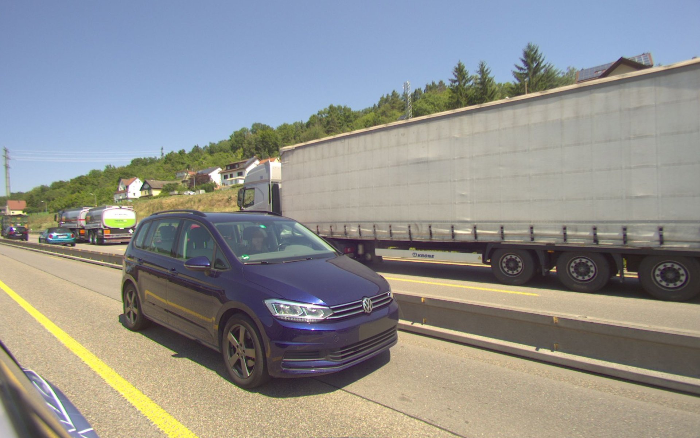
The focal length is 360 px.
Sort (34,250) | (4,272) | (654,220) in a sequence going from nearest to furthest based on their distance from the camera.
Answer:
(654,220) < (4,272) < (34,250)

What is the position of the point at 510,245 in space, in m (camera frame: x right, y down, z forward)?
(3.70, 0.59, 8.09)

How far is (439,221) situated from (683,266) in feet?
14.7

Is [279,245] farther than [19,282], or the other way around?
[19,282]

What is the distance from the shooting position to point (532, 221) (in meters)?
7.59

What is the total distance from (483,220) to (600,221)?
86.0 inches

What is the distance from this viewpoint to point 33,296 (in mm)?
7693

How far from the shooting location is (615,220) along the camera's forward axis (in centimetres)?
668

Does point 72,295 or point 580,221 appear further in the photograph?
point 72,295

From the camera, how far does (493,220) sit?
8.10m

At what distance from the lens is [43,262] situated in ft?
51.6

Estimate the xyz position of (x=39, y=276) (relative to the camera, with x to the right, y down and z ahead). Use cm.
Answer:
(-929, 174, 1109)

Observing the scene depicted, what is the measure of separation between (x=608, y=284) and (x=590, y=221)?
4.55 feet

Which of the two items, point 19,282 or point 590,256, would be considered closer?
point 590,256

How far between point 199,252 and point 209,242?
173 cm

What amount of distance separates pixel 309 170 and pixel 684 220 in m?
9.16

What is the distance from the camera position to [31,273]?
1160cm

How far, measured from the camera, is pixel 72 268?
516 inches

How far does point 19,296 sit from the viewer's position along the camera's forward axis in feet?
25.5

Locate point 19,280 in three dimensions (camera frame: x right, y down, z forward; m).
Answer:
(-9.35, 1.74, 10.45)

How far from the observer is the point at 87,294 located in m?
7.91

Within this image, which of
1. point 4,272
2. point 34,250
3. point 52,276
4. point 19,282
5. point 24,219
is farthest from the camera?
point 24,219

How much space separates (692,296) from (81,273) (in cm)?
1514
